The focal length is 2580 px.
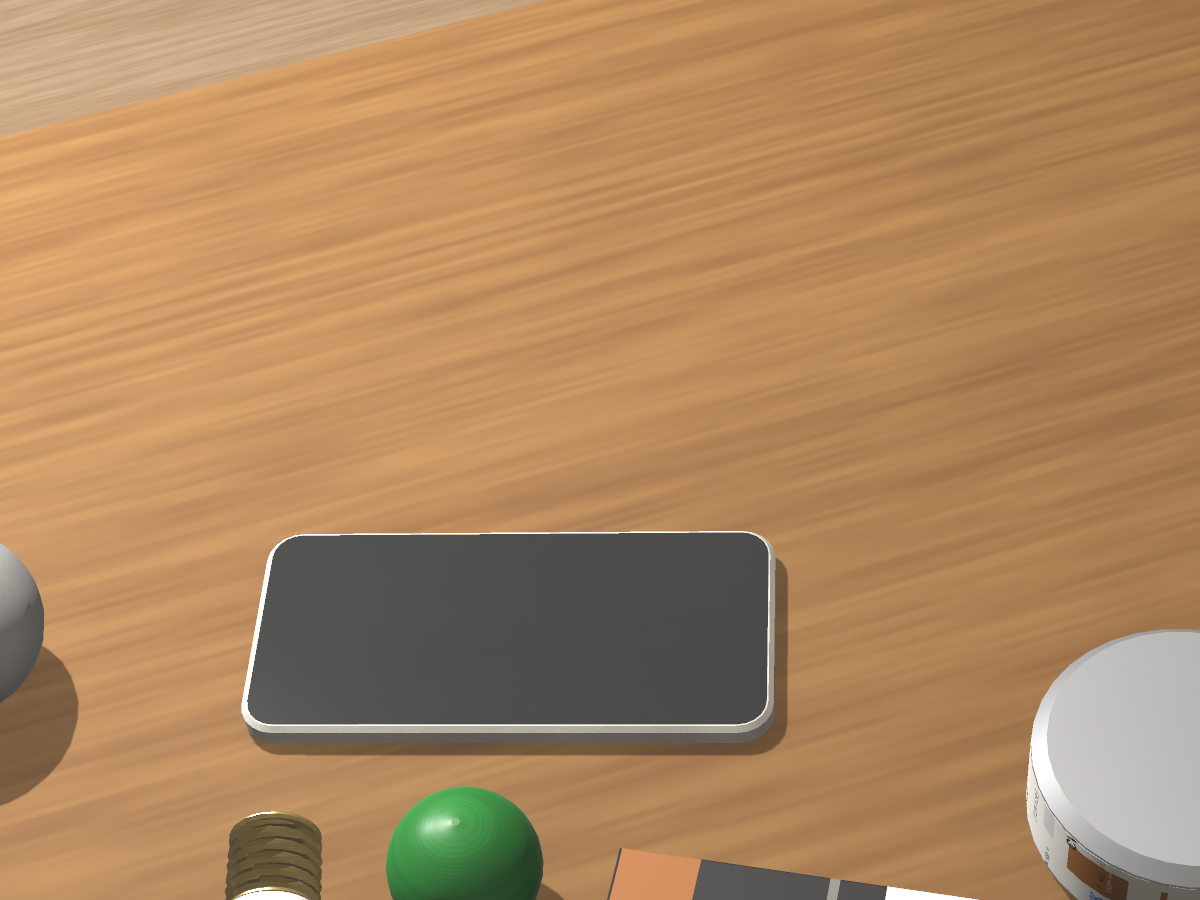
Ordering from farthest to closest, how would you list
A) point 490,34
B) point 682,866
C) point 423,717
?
point 490,34
point 423,717
point 682,866

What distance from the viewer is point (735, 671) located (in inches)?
29.77

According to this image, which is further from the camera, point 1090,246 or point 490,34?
point 490,34

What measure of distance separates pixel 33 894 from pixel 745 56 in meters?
0.412

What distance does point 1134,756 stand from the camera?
0.694 metres

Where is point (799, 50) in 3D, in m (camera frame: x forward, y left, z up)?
(0.955, -0.074, 0.148)

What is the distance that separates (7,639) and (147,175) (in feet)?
0.800

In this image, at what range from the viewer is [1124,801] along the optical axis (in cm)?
68.5

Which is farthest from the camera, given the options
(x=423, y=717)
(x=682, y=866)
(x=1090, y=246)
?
(x=1090, y=246)

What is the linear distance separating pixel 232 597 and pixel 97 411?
98mm

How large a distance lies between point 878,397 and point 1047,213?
4.10 inches

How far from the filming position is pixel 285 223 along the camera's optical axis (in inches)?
35.93

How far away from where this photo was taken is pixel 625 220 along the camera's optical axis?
2.955 ft

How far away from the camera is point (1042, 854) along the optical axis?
70.9 centimetres

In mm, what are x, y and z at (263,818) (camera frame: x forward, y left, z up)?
(695, 91, -99)

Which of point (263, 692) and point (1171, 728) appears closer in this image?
point (1171, 728)

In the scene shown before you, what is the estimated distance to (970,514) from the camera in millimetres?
800

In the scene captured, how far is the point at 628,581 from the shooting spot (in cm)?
78.2

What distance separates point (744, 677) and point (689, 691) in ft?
0.055

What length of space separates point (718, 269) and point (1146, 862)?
0.941 feet

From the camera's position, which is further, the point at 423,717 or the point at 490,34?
the point at 490,34

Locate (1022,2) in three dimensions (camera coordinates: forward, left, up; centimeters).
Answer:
(96.4, -15.8, 16.7)

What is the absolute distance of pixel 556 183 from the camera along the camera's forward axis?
91.6cm
